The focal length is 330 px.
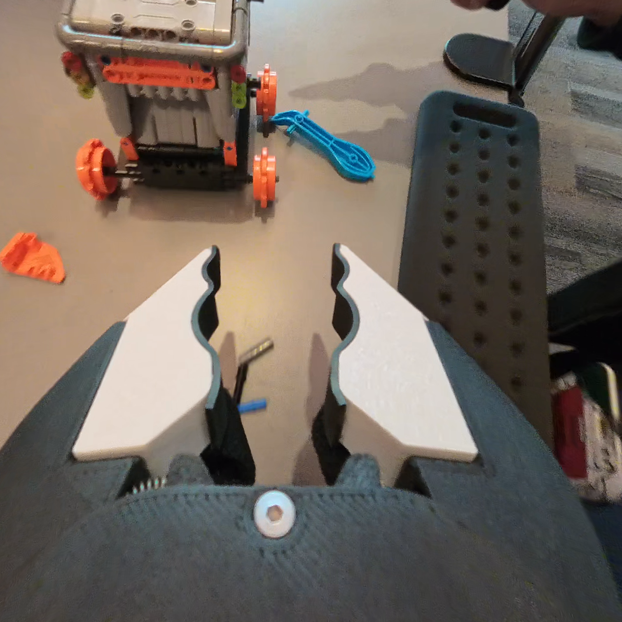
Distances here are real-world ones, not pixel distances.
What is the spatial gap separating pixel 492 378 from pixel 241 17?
246mm

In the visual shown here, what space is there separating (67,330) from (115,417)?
0.180m

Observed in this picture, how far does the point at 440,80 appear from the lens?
1.014 feet

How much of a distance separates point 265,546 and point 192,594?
0.034ft

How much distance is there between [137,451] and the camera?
0.061 meters

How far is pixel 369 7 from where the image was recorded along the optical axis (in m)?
0.321

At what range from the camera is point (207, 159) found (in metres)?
0.214

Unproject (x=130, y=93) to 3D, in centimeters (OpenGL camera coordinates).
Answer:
(-10.0, 12.0, -16.4)

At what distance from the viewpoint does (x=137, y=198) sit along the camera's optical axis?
23.0cm

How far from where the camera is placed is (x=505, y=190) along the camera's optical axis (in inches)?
10.26

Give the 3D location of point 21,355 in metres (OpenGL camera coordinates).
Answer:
(-0.182, -0.027, -0.192)

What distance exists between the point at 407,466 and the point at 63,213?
0.880 feet

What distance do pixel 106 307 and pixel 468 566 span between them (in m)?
0.227

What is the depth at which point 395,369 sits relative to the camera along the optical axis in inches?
3.20

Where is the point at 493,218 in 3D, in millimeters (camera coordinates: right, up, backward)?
(131, 69, -252)

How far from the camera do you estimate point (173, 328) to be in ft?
0.284

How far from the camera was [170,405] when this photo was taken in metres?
0.068

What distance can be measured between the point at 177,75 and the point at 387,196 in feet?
0.570
